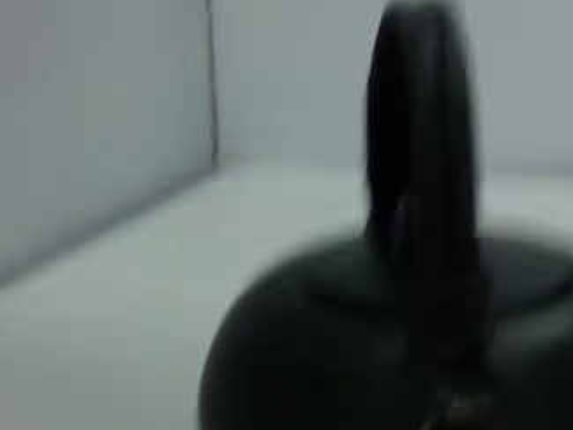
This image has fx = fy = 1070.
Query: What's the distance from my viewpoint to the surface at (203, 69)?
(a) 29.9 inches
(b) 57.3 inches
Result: a
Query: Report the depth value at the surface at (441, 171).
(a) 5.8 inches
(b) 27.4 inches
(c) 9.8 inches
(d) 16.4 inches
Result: c
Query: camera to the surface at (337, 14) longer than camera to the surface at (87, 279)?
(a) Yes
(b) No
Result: a
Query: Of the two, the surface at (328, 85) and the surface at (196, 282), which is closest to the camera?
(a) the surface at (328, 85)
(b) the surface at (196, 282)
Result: b
